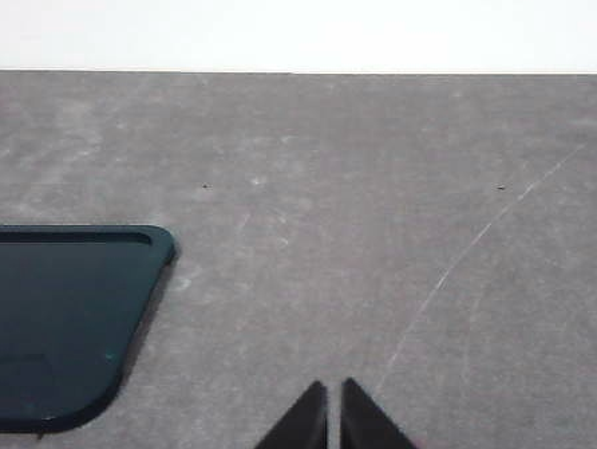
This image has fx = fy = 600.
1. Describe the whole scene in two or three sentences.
A mostly bare grey surface with scuffs and a long, pale curved scratch fills most of the view, with a bright white area behind it. Part of a dark tray with rounded corners sits at the left edge. The dark tips of a gripper poke in at the bottom.
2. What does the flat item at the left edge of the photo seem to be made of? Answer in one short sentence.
It seems to be made of smooth, hard plastic.
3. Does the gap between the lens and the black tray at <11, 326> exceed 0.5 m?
no
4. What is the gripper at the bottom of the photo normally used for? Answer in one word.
Grasping
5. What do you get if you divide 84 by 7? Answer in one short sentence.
Dividing 84 by 7 gives 12.
